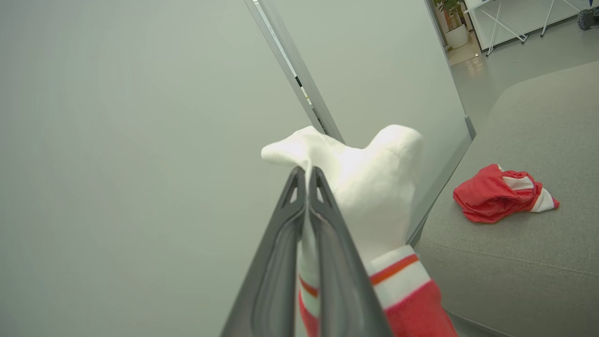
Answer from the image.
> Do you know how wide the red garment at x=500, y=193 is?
4.5in
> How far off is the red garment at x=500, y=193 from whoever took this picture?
17.8in
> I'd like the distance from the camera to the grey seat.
16.9in
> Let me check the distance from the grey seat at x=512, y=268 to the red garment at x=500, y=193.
5.9in
